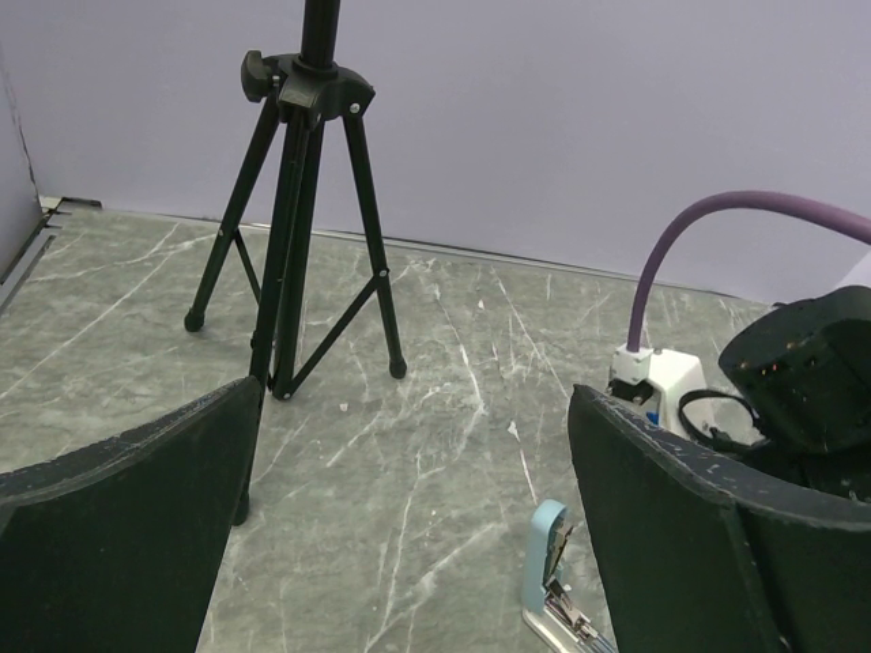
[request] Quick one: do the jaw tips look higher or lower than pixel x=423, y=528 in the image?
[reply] In the image, the jaw tips appear higher than pixel x=423, y=528.
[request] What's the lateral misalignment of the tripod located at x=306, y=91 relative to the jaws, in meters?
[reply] Roughly 0.067 m to the left.
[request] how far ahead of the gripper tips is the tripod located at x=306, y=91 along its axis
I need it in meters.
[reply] 0.206 m more.
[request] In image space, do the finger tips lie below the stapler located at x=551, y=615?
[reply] No.
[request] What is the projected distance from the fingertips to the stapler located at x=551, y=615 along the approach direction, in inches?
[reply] That'd be 0.5 in.
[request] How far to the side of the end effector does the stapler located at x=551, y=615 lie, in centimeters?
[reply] Best guess: 10.1 cm to the right.
